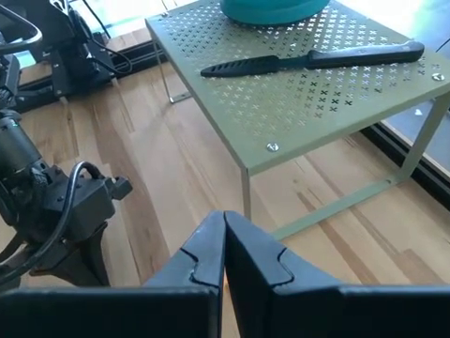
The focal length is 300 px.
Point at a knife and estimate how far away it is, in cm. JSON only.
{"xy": [367, 55], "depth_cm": 29.7}
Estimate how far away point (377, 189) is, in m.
0.38
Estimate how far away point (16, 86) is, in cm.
25.7
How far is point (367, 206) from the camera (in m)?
0.37
